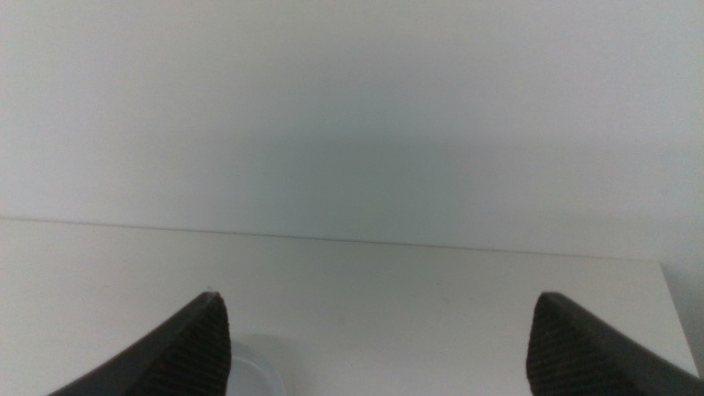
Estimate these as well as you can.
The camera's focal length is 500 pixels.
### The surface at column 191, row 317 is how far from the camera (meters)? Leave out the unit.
0.100

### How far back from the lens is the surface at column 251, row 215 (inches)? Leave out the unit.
29.1

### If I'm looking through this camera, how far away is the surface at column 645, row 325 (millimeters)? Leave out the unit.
574

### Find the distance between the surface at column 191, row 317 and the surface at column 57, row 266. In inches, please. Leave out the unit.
27.6

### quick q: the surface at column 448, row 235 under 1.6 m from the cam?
yes

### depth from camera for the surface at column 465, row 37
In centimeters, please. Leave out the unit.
53.0

